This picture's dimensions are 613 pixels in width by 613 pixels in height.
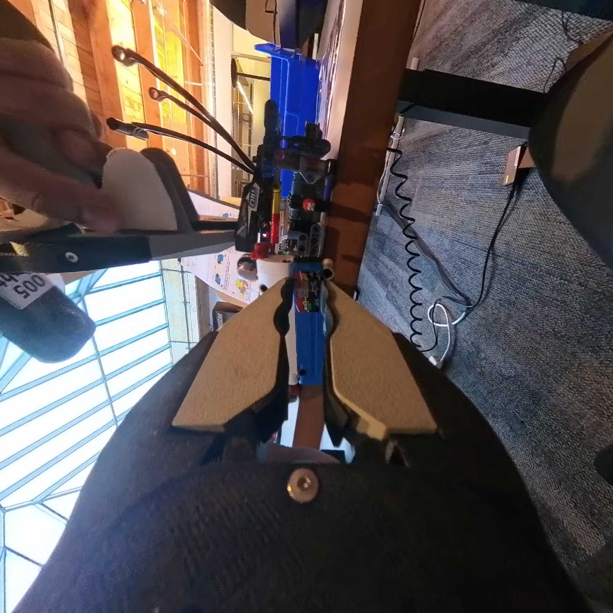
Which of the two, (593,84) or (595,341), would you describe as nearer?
(593,84)

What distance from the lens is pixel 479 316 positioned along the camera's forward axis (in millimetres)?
920

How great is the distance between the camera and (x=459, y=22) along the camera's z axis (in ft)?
3.78

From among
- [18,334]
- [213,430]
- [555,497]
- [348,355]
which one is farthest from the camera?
[555,497]

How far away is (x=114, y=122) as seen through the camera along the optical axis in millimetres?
176

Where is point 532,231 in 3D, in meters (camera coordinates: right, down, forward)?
(0.658, -0.219, 0.748)

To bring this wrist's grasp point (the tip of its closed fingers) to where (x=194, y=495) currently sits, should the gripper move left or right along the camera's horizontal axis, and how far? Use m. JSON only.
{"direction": "left", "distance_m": 0.021}

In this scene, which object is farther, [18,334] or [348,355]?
[18,334]

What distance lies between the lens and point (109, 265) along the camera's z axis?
14.9 cm

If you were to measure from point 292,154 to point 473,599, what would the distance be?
18.2 cm

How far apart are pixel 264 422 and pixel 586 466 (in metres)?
0.88

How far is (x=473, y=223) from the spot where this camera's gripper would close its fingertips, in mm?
1094

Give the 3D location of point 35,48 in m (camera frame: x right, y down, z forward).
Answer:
(-0.132, -0.126, 0.126)

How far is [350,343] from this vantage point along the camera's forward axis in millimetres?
89

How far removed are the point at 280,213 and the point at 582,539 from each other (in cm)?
93.8

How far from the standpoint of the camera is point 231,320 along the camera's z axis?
101mm

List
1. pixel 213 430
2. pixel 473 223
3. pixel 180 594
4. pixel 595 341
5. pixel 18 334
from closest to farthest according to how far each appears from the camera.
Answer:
pixel 180 594 < pixel 213 430 < pixel 18 334 < pixel 595 341 < pixel 473 223

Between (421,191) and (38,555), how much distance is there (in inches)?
321.41

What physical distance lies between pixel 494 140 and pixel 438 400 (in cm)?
122.0

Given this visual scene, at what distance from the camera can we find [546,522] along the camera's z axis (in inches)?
25.26

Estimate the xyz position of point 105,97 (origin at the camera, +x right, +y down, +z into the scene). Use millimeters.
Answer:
(-2852, -2961, 3644)

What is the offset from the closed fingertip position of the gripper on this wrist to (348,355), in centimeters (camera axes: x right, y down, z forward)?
(1.4, 3.1, -6.7)

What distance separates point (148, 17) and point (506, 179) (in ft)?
20.48

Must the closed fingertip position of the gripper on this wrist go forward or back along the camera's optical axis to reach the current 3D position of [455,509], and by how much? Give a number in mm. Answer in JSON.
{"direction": "back", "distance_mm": 105}

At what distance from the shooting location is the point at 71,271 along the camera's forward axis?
0.14 m

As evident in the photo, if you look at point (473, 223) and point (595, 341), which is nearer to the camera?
point (595, 341)

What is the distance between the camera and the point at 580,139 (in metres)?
0.14
